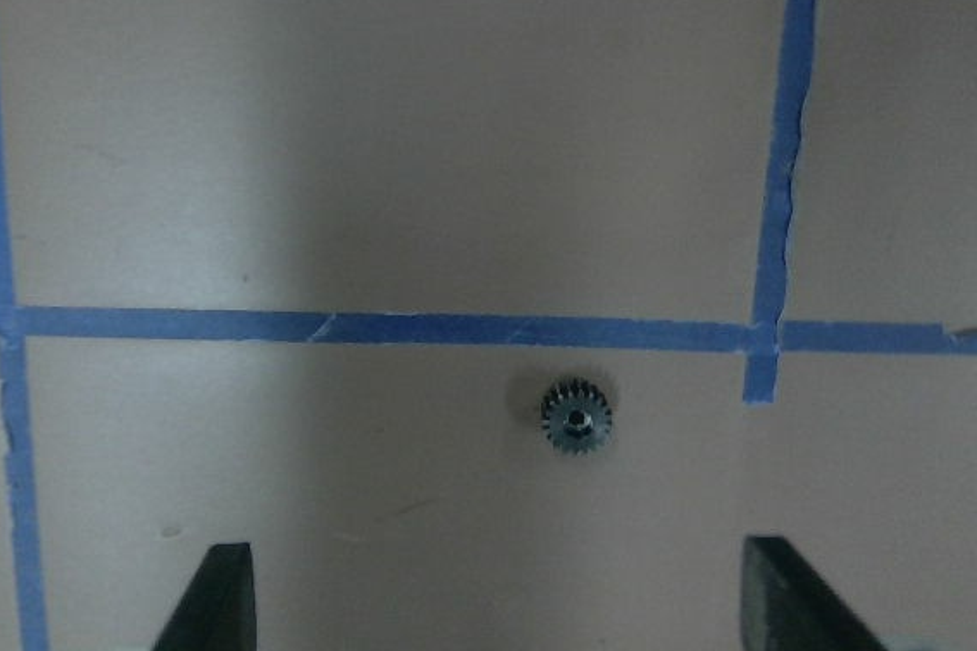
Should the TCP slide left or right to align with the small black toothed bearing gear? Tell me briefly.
Hmm, right.
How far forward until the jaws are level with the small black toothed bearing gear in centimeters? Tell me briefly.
About 9.3 centimetres, forward only.
